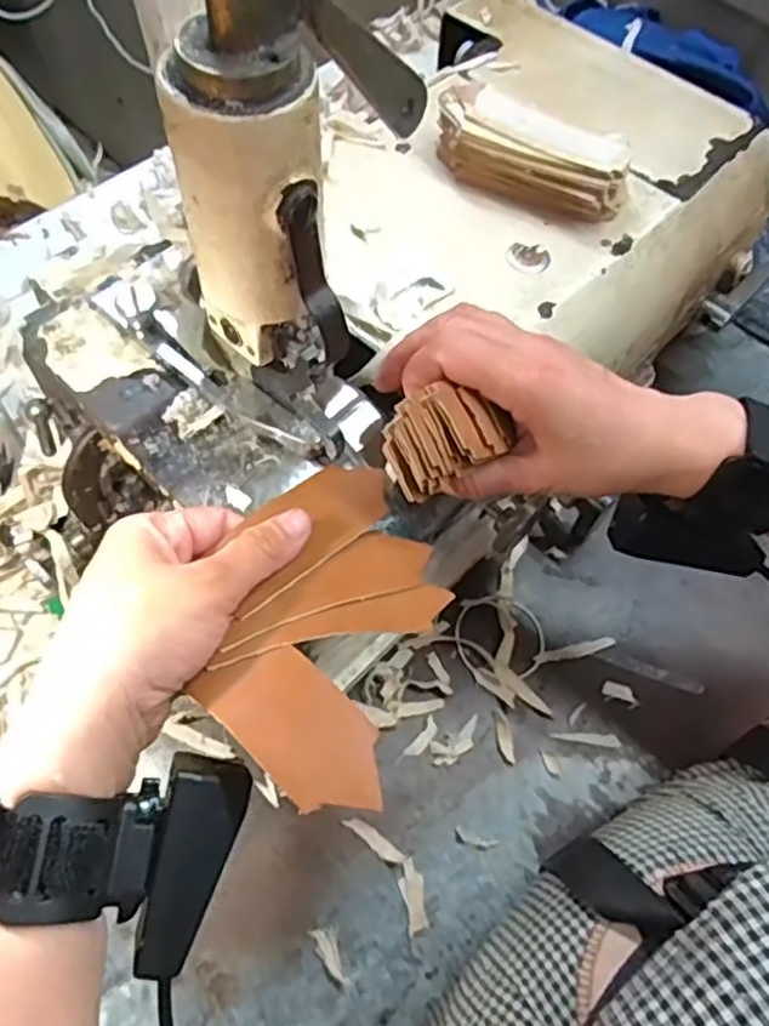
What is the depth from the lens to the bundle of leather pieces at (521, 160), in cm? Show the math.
Opposite edges: (438, 118), (624, 196)
Actual size across the view ≈ 11.9 cm
Apparent size = √((624 − 438)² + (196 − 118)²) = 202 px
Focal length ≈ 760 px
Distance from the camera = focal length × actual size ÷ apparent size = 760 × 11.9 ÷ 202 = 44.8 cm
